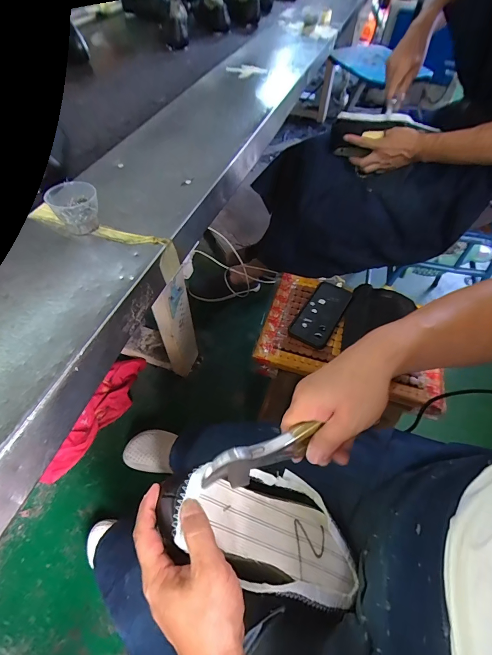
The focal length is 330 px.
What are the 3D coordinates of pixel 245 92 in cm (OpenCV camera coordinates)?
(-0.1, -60.0, 84.4)

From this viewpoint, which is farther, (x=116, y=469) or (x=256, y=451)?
(x=116, y=469)

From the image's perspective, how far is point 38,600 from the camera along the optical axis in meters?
0.788

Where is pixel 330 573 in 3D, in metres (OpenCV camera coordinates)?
(0.093, 0.270, 0.363)

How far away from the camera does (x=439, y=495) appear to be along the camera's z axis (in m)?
0.323

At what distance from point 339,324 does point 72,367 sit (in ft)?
1.688

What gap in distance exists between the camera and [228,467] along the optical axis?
0.299 metres

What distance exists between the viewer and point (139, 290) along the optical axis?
1.389 ft

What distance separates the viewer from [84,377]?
0.361 m

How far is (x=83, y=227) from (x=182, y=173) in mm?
202

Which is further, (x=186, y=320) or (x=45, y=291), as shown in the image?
(x=186, y=320)

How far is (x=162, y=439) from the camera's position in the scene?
3.145 ft

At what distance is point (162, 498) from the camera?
316 mm

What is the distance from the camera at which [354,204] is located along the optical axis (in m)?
0.871

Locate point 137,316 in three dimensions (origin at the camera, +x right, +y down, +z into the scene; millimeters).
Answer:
(-140, -14, 426)

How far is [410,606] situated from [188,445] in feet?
1.022

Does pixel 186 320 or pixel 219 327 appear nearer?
pixel 186 320

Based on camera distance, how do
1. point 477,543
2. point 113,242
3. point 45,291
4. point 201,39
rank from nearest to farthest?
point 477,543 → point 45,291 → point 113,242 → point 201,39

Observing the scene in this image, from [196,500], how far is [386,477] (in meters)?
0.246

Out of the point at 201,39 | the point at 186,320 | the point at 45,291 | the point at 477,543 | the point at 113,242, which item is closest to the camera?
the point at 477,543

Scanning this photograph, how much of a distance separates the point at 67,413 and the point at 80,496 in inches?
29.20

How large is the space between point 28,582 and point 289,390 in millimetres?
791

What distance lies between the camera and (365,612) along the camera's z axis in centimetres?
34.9
